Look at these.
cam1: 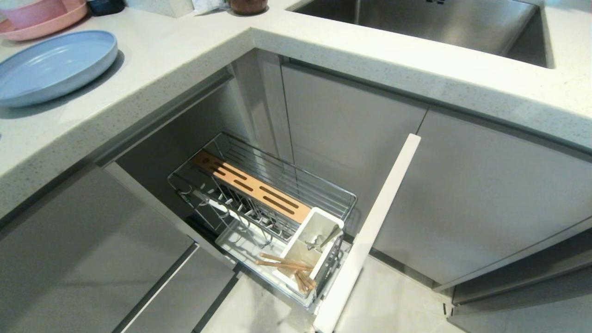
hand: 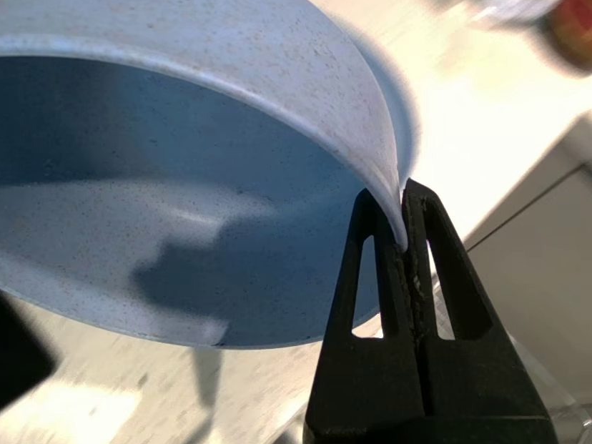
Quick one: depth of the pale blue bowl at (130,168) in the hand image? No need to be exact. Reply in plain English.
Approximately 19 cm.
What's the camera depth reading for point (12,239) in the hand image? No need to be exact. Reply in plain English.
About 16 cm.
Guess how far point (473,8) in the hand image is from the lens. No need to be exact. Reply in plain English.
Point (473,8) in the hand image sits about 40 cm away.
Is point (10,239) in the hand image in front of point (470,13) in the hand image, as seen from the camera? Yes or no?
yes
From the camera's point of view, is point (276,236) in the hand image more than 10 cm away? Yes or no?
yes
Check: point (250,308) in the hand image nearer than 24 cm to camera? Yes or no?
yes
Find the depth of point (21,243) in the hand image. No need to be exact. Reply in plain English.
Approximately 17 cm.
